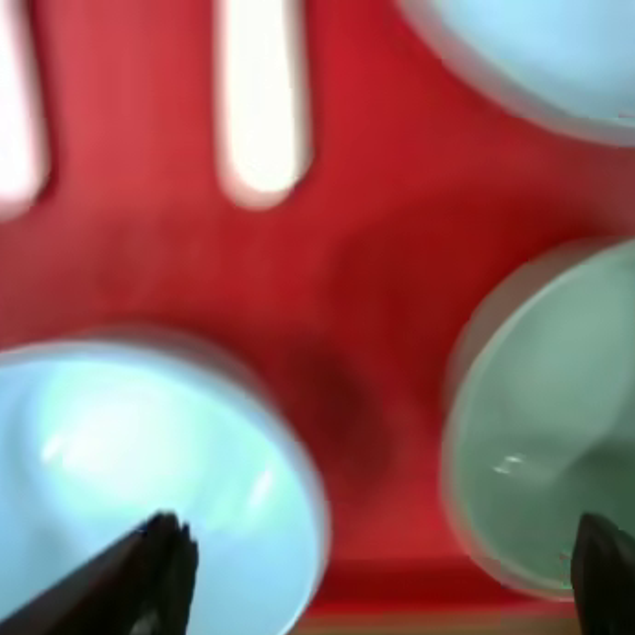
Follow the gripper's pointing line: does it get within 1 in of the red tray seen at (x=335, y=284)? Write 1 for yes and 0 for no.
1
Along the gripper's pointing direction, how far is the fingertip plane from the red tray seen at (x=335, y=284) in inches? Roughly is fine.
4 in
